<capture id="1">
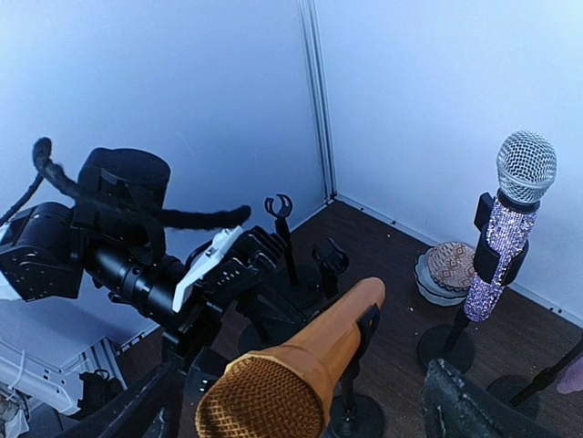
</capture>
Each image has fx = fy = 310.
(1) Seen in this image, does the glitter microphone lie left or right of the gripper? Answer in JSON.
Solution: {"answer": "right"}
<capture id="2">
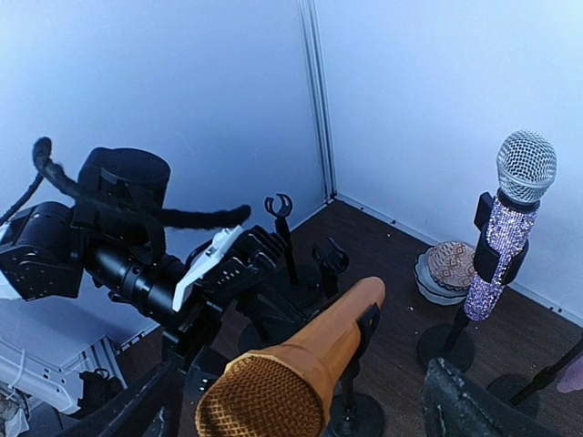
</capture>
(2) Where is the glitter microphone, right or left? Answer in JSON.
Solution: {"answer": "right"}
